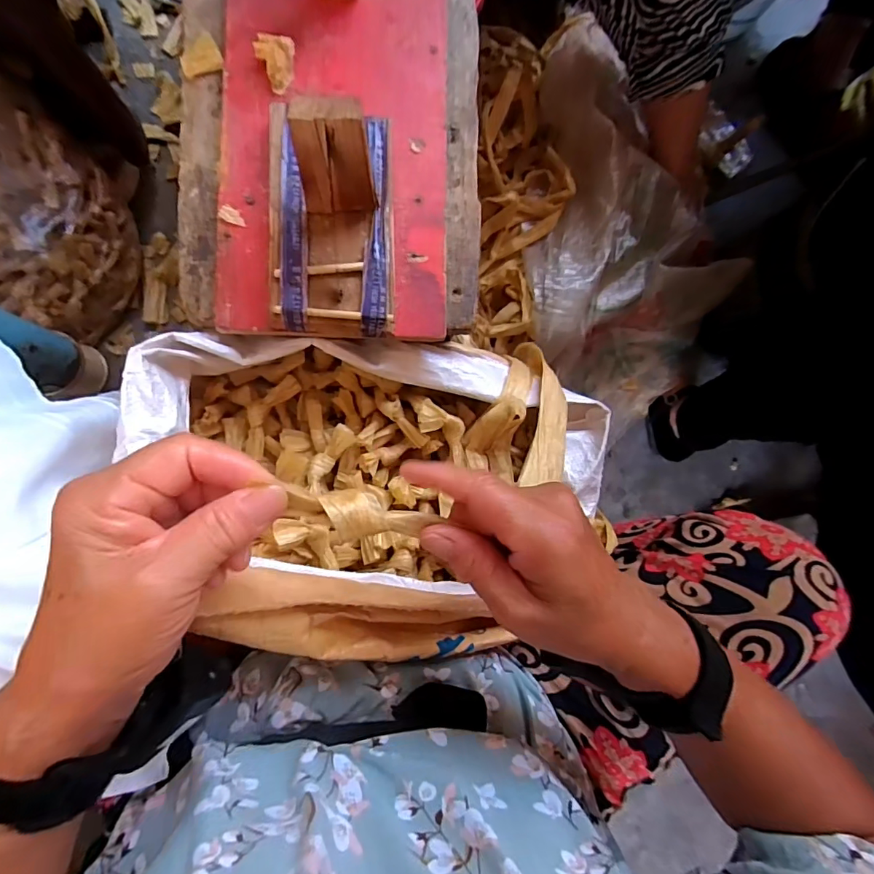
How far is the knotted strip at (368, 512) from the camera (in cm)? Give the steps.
Edge pixels: (287, 511), (443, 521)
Real size ~ 7.5 cm
Size in the image = sqrt((443 - 287)**2 + (521 - 511)**2) = 156 px
Focal length ~ 470 px
Depth = focal length * real size / size in the image = 470 * 7.5 / 156 = 22.6 cm
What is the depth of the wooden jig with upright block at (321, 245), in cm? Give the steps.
Edge pixels: (331, 98), (330, 335)
Real size ~ 15.6 cm
Size in the image = sqrt((331 - 330)**2 + (335 - 98)**2) = 237 px
Depth = focal length * real size / size in the image = 470 * 15.6 / 237 = 30.9 cm
